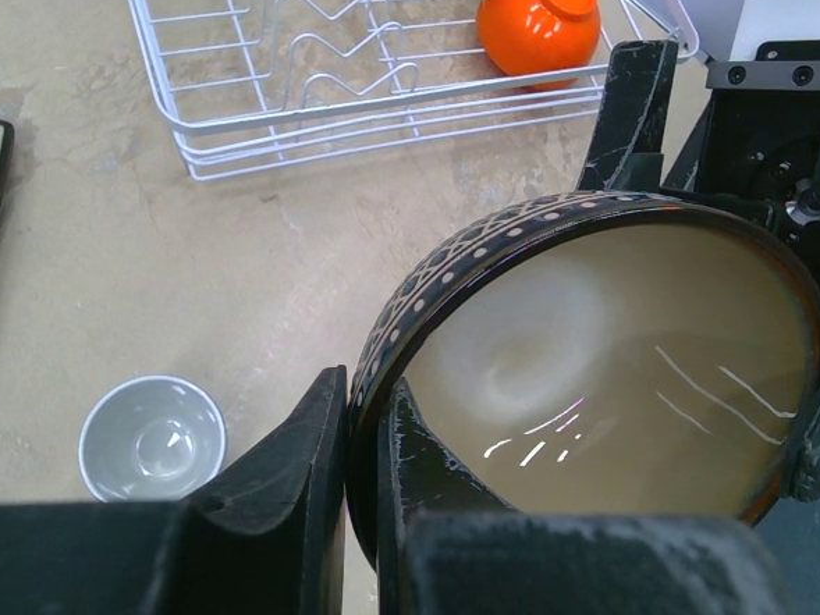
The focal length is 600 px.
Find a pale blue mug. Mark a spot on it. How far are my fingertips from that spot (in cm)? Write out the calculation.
Where the fingertips would meet: pixel (367, 383), depth: about 14.8 cm
Pale blue mug: pixel (149, 437), depth: about 32.8 cm
Ahead = object depth - fingertip depth = 32.8 - 14.8 = 18.0 cm
Right of the fingertips: about -12.8 cm
Down from the fingertips: about 6.0 cm
Distance = sqrt(ahead^2 + right^2 + down^2) = sqrt(18.0^2 + (-12.8)^2 + 6.0^2) = 22.9 cm
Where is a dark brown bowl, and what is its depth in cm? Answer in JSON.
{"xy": [609, 352], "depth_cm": 16.8}
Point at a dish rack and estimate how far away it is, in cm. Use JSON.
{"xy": [217, 88], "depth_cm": 46.2}
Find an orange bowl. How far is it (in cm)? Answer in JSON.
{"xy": [538, 18], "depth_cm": 47.8}
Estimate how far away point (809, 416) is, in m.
0.131
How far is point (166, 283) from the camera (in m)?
0.408
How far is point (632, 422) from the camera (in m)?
0.168
